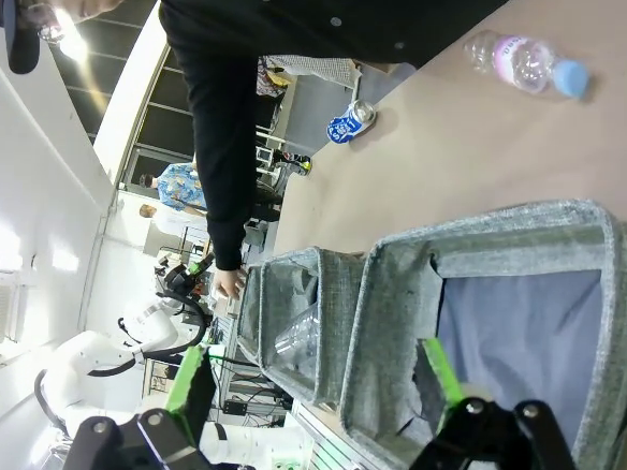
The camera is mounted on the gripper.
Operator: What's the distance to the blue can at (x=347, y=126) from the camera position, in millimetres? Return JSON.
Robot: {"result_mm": 738}
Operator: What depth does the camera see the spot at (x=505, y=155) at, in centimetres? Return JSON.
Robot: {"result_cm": 37.1}
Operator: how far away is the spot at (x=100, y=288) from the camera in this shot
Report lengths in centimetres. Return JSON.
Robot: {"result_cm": 523.8}
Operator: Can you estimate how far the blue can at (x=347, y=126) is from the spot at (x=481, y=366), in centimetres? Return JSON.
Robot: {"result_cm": 53.6}
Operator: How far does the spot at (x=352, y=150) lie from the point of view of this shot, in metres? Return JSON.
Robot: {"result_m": 0.781}
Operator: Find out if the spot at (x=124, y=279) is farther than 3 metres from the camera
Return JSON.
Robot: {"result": true}
